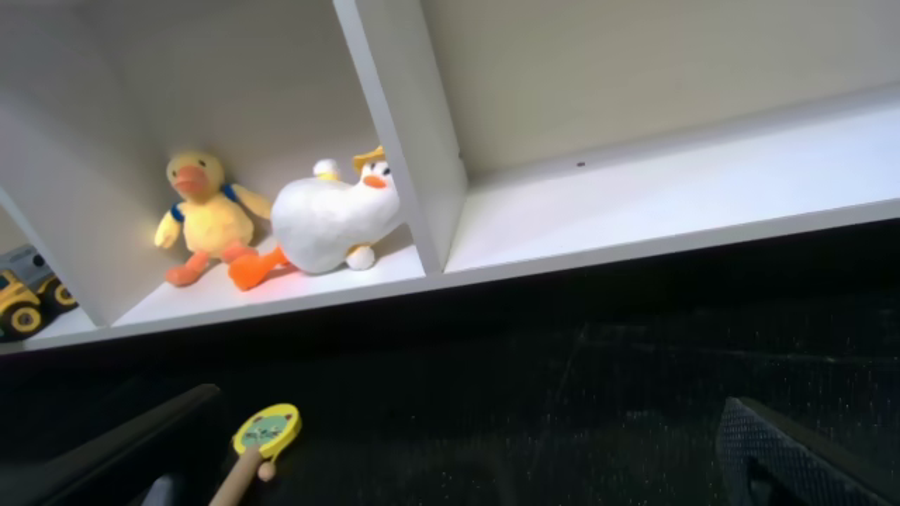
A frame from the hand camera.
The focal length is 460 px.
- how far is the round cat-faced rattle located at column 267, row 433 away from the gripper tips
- Estimated at 11.4 inches.
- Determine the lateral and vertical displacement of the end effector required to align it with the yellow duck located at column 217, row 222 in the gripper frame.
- The alignment correction needed for the yellow duck located at column 217, row 222 in the end effector's frame is 9.2 inches to the left and 4.3 inches down.
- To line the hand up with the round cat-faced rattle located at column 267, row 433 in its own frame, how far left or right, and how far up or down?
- Move 5.3 inches to the left and 7.9 inches down.
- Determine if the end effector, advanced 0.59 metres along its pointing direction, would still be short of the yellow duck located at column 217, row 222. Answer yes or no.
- No
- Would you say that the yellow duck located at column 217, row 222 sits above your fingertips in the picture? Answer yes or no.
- Yes.
